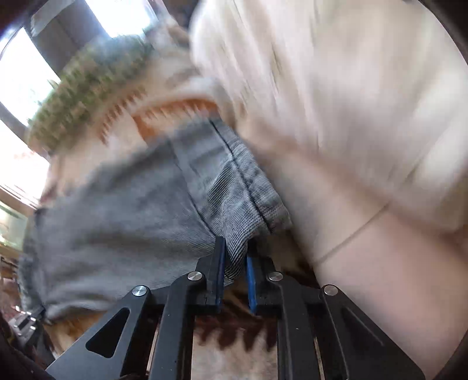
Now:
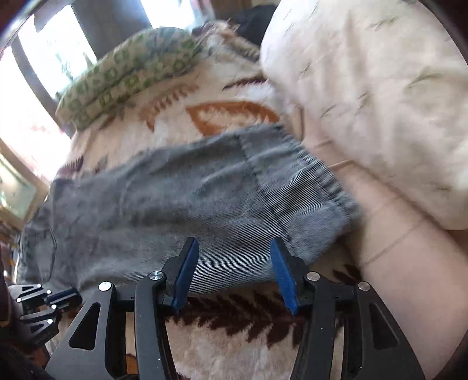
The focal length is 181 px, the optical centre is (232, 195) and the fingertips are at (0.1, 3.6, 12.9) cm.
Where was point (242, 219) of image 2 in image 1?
[172, 229]
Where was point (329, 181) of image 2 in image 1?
[252, 174]
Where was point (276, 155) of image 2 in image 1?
[206, 154]
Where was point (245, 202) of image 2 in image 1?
[176, 211]
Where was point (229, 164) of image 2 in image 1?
[162, 172]
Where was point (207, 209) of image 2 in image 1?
[143, 224]
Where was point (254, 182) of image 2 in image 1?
[184, 188]
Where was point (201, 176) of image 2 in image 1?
[140, 189]
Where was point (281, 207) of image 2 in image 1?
[209, 211]
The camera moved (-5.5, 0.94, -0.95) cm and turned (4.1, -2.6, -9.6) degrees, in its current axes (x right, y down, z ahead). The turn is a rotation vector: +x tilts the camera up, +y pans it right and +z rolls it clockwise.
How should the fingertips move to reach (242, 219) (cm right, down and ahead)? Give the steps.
In image 1: (172, 229)
Lens distortion: small
With the camera's turn undone = (172, 229) rotated by (-4.1, 2.6, 9.6) degrees = (174, 232)
Disparity in x = 174 − 242 = -68 px
Pixels from centre = 174 − 232 = -58 px
Depth = (focal length × move right − pixels from centre × move ahead) / disparity = (181 × (-5.5) − (-58) × (-0.95)) / (-68) = (-995.5 − 55.1) / (-68) = -1050.6 / (-68) = 15.4 cm
Right of the camera = (x − centre x) × depth / focal length = (242 − 232) × 15.4 / 181 = 0.9 cm
Down from the camera = (y − centre y) × depth / focal length = (219 − 195) × 15.4 / 181 = 2.0 cm
Offset = (right, down, depth) − fingertips = (0.9, 2.0, 15.4) − (0.1, 3.6, 12.9) = (0.8, -1.6, 2.5) cm
Between the fingers? no
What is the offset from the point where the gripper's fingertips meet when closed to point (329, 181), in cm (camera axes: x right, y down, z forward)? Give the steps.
In image 1: (252, 174)
Lens distortion: too large to triangulate
Depth by eye ≈ 13.8 cm
Right of the camera ≈ 8.3 cm
Down from the camera ≈ -1.2 cm
Offset = (right, down, depth) − fingertips = (8.3, -1.2, 13.8) − (0.1, 3.6, 12.9) = (8.2, -4.8, 0.9) cm
Between the fingers? no
